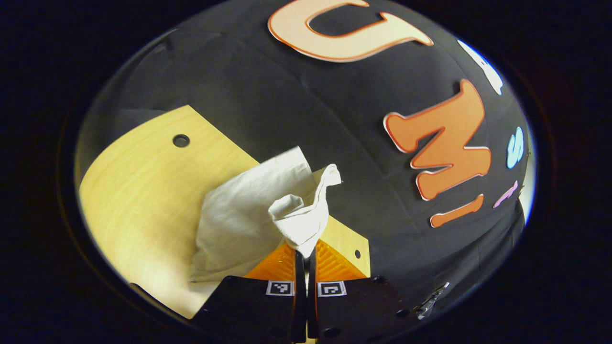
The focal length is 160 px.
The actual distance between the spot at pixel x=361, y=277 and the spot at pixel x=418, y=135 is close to 32.9 cm.
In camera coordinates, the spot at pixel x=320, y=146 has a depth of 37.7 cm.
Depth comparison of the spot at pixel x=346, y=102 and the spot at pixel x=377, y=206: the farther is the spot at pixel x=377, y=206.
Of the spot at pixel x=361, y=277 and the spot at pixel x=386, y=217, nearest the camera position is the spot at pixel x=361, y=277.
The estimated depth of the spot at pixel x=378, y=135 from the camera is 29.9 cm.
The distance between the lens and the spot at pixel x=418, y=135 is 25.6 cm.
